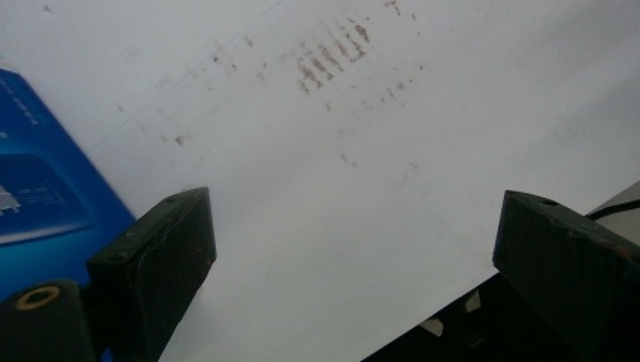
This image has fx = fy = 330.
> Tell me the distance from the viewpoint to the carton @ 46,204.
19.9 cm
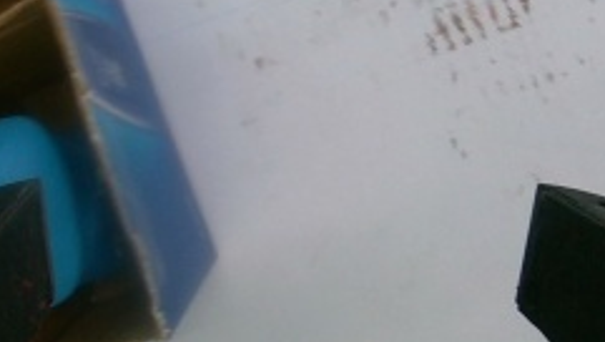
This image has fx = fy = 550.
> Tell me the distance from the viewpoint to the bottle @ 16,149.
22.5 cm
